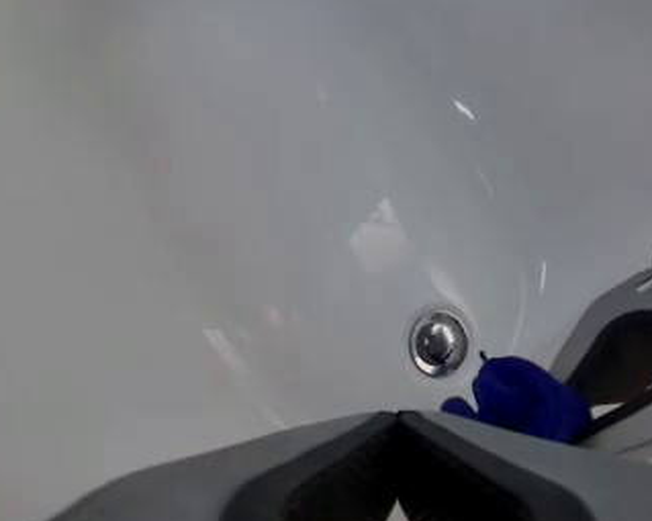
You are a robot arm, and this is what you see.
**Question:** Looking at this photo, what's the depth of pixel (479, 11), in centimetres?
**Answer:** It's about 28.4 cm away.

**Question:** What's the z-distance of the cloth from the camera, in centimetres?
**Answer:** Approximately 11.8 cm.

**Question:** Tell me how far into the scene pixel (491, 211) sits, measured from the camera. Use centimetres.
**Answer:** Roughly 32.3 cm.

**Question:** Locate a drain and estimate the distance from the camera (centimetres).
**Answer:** (440, 344), 29.5 cm

